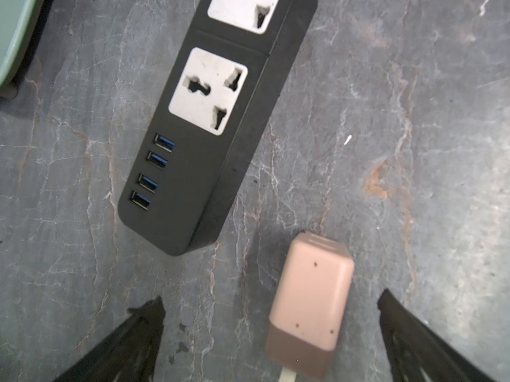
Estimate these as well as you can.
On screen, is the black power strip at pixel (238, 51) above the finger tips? Yes
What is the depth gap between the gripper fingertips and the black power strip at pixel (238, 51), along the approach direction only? 64 millimetres
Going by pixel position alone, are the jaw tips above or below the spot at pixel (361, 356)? Above
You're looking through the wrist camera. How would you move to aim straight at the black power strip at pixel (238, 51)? Left by 15 millimetres, up by 90 millimetres
